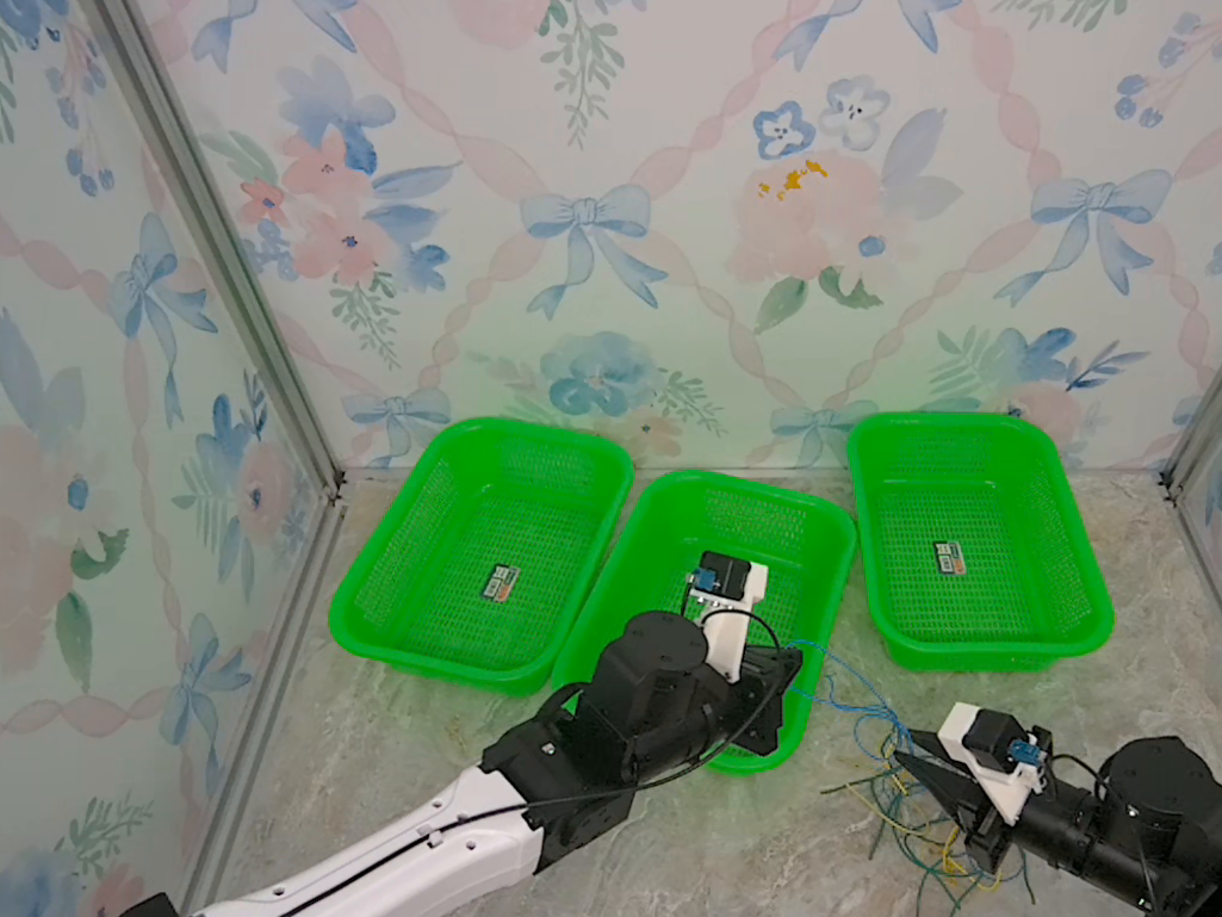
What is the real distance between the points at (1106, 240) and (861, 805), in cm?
68.6
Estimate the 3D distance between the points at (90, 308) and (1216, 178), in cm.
111.5
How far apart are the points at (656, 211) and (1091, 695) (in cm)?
73.2
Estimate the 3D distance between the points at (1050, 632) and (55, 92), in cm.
112.1
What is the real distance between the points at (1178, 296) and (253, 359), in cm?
111.3
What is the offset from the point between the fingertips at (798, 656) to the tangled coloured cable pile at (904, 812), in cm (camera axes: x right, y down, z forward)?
12.7, 17.8, 16.8
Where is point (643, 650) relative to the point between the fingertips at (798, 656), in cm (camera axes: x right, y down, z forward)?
-11.8, -2.3, -18.6
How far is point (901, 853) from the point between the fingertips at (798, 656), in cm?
26.8
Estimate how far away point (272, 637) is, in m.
1.122
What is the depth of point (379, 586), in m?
1.034
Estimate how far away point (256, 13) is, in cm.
82.2
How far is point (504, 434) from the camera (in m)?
1.190
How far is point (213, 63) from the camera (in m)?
0.853
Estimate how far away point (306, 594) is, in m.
1.138
